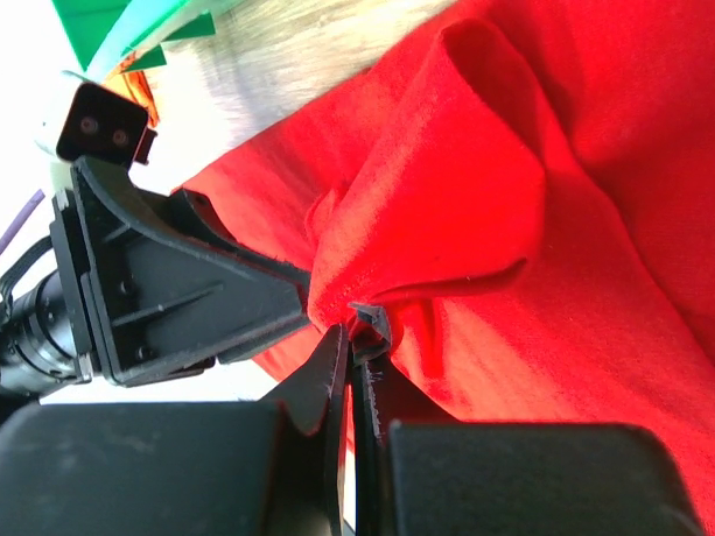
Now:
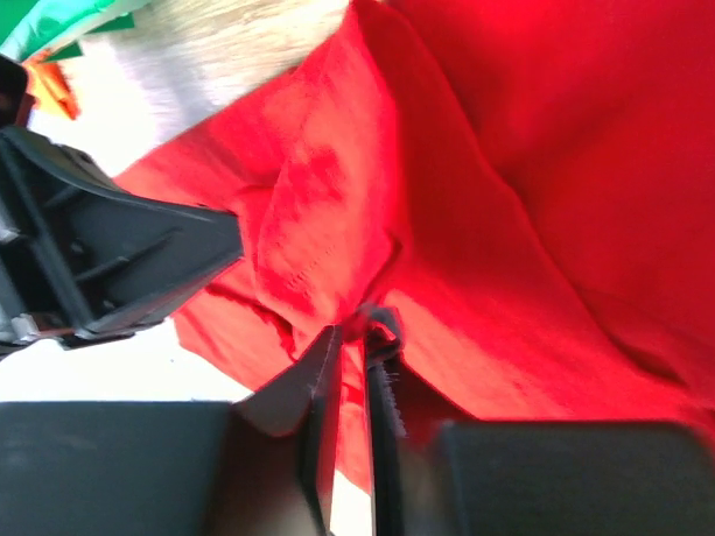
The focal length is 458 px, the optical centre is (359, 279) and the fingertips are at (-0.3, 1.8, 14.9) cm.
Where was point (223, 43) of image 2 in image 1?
[297, 47]
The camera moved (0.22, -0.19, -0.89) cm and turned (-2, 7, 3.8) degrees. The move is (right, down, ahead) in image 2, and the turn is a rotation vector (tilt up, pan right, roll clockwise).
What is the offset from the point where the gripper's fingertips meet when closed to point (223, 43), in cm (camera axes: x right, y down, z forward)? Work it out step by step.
Same point in image 1: (297, 47)
Lens distortion: small
With the camera's turn undone = (297, 47) rotated by (2, -7, -3.8) degrees = (220, 27)
Parallax in y = 27 - 43 = -16 px
Pixels from centre = 27 - 279 = -252 px
Depth = (focal length * move down - pixels from centre * move ahead) / parallax = (458 * (-0.19) - (-252) * (-0.89)) / (-16) = (-87.02 - 224.28) / (-16) = -311.3 / (-16) = 19.5 cm
Right of the camera = (x - centre x) * depth / focal length = (223 - 359) * 19.5 / 458 = -5.8 cm
Down from the camera = (y - centre y) * depth / focal length = (43 - 279) * 19.5 / 458 = -10.0 cm
From the fingertips = (right, down, depth) - fingertips = (-5.8, -10.0, 19.5) - (-0.3, 1.8, 14.9) = (-5.5, -11.8, 4.6) cm
Between the fingers? no
